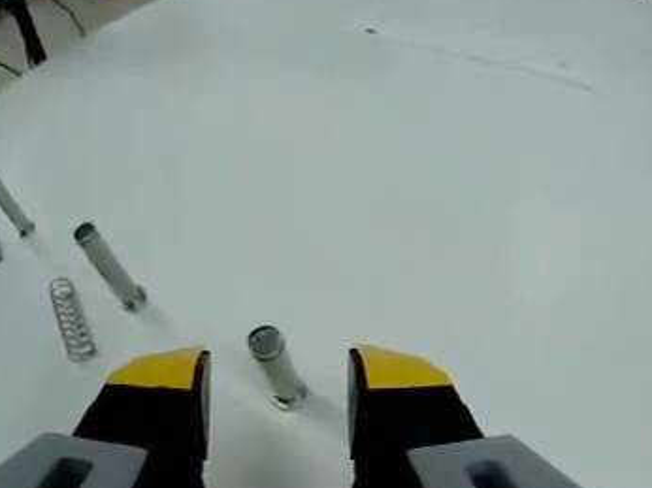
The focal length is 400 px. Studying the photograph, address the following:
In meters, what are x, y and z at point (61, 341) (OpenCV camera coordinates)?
(-0.141, 0.060, 0.180)

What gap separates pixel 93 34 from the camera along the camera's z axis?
1.768ft

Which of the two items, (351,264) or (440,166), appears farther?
(440,166)

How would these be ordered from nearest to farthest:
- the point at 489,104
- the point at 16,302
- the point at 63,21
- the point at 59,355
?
the point at 59,355 < the point at 16,302 < the point at 489,104 < the point at 63,21

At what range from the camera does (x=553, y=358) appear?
0.162 metres

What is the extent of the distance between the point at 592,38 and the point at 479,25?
16.5 centimetres

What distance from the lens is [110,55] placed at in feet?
1.479

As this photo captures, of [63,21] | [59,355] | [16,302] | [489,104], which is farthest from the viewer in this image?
[63,21]

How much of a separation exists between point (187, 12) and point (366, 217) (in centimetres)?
53.1

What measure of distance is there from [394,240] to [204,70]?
0.291 meters

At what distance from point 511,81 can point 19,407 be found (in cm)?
43.7

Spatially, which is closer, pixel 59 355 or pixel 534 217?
pixel 59 355

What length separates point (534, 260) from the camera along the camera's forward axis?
19.8cm

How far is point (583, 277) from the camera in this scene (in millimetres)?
187

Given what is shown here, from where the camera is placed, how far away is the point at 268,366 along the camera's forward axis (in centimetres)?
12.9

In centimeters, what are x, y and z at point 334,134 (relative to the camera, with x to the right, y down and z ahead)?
(0.7, -7.9, 28.2)

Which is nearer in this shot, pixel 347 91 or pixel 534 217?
pixel 534 217

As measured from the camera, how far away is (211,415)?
0.518ft

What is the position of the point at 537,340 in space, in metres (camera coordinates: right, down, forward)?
(0.102, 0.049, 0.169)

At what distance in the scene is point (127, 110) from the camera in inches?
13.34

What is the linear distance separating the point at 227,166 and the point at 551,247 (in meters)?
0.215

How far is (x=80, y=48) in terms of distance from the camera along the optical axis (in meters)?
0.504

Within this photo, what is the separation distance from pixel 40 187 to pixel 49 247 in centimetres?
8.4
